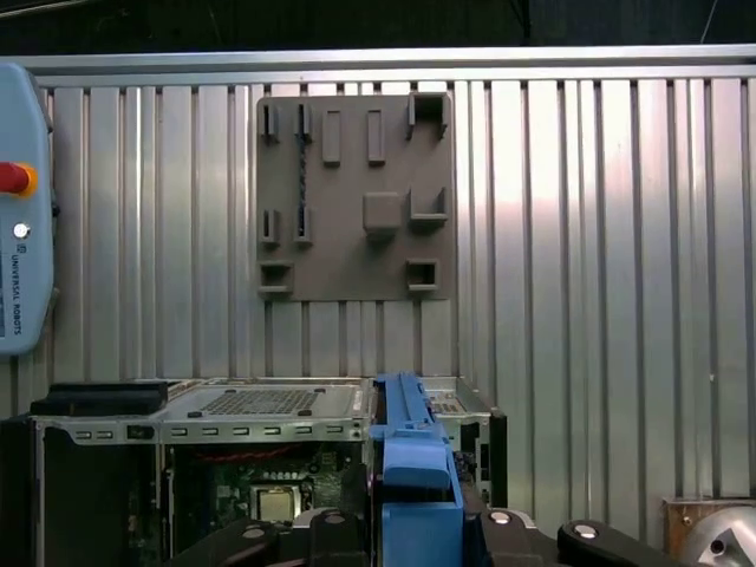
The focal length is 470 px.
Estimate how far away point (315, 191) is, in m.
0.49
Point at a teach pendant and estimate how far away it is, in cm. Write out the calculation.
Location: (18, 213)
Edges: (27, 71), (27, 351)
Apparent size = 351 - 71 = 280 px
Physical size: about 28.0 cm
Distance = focal length * physical size / apparent size = 470 * 28.0 / 280 = 47.0 cm
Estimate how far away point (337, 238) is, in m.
0.49
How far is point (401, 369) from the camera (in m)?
0.49
